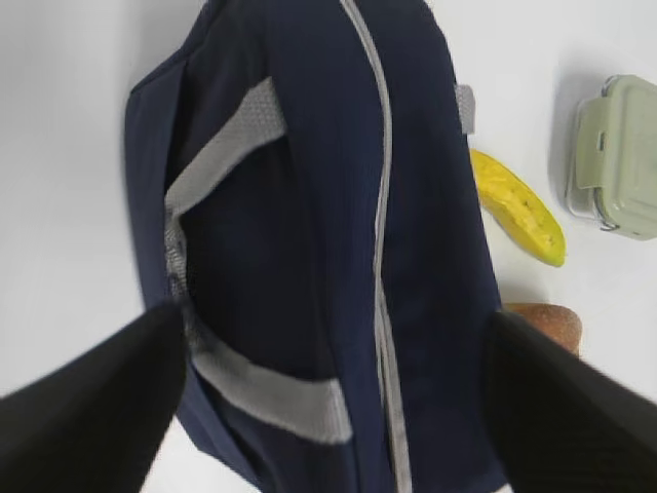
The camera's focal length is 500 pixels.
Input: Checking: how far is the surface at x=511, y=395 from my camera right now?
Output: 10.4 centimeters.
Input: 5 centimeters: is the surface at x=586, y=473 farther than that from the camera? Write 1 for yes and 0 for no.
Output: 1
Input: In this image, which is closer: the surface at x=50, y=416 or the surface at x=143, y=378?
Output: The surface at x=50, y=416.
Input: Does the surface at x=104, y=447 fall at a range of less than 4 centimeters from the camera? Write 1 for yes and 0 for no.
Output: 0
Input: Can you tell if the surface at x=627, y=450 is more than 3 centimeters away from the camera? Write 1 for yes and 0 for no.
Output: 1
